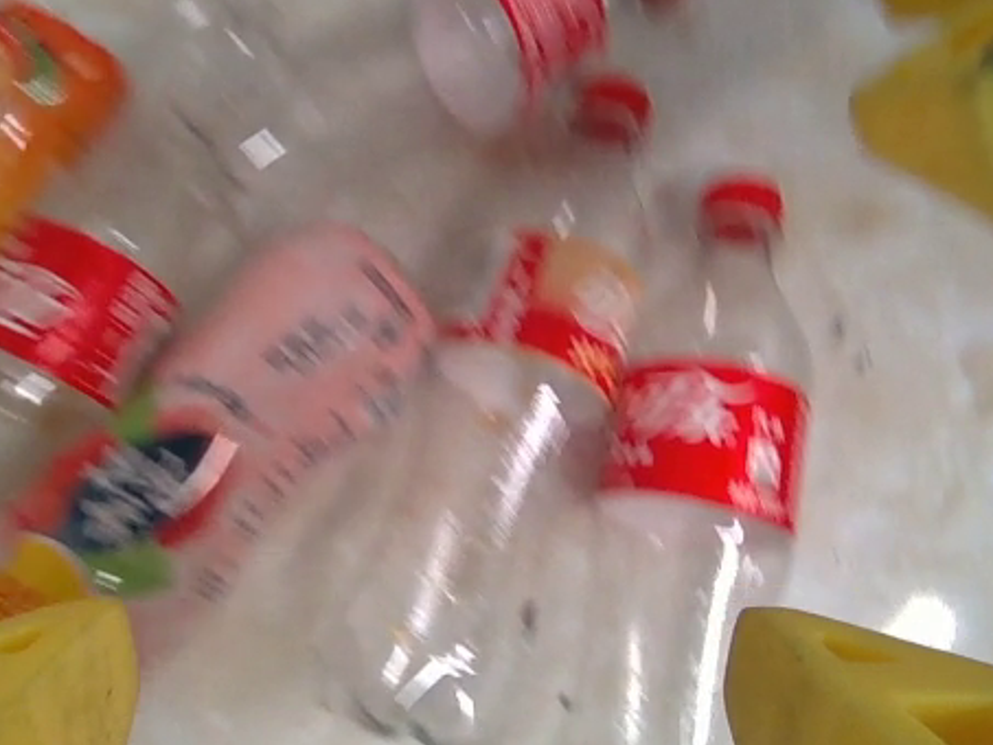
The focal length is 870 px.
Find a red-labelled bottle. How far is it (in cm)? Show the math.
Location: (702, 443)
Endpoints: (594, 503), (792, 528)
Apparent span = sqrt((792 - 594)^2 + (528 - 503)^2) = 200 px
Real span: about 6.3 cm
Depth = focal length * real span / apparent span = 870 * 6.3 / 200 = 27.4 cm
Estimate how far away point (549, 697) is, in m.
0.29
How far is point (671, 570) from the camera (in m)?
0.30
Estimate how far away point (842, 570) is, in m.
0.31
